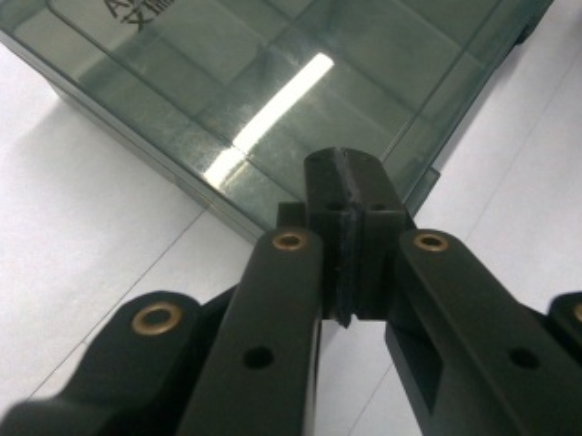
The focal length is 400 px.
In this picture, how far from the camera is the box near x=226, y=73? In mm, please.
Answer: Depth: 125 mm.
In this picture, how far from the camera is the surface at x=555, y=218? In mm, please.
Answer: Depth: 176 mm.
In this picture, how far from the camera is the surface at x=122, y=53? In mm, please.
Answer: Depth: 121 mm.
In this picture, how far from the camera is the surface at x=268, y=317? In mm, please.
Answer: Depth: 62 mm.
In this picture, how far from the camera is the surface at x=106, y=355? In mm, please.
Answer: Depth: 57 mm.
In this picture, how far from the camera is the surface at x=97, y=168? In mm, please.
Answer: Depth: 154 mm.
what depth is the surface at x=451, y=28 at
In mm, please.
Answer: Approximately 141 mm.
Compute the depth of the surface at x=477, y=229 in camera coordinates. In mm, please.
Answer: It's about 168 mm away.
